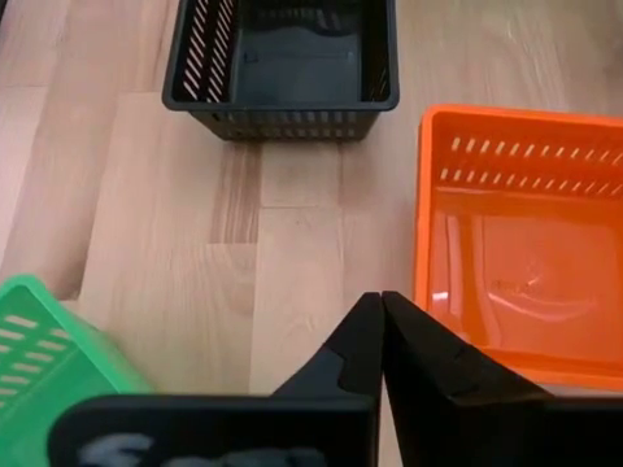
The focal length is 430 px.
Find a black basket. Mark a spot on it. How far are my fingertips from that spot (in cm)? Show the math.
Where the fingertips would meet: pixel (377, 309), depth ≈ 10.9 cm
Black basket: pixel (282, 70), depth ≈ 26.1 cm
Forward = object depth - fingertip depth = 26.1 - 10.9 = 15.2 cm
Right of the fingertips ≈ -4.4 cm
Down from the fingertips ≈ -12.1 cm
Straight-line distance = √(forward² + right² + down²) = √(15.2² + (-4.4)² + (-12.1)²) = 19.9 cm
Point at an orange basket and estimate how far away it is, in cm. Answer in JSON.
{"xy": [583, 261], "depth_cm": 22.0}
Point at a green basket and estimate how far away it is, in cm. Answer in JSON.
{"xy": [20, 362], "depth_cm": 19.0}
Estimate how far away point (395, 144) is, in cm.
24.6
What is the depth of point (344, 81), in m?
0.257
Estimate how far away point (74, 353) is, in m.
0.207
